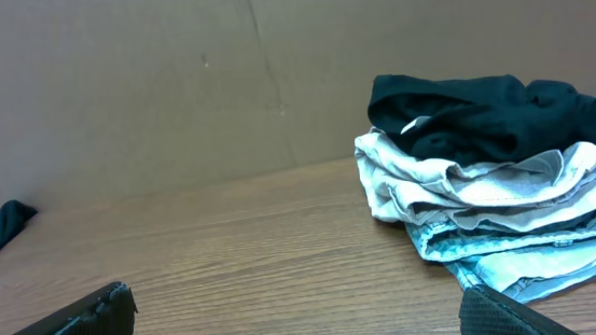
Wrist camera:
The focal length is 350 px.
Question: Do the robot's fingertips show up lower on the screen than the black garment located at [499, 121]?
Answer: yes

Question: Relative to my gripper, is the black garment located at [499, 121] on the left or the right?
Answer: right

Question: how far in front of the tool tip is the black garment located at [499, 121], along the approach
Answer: 224 mm

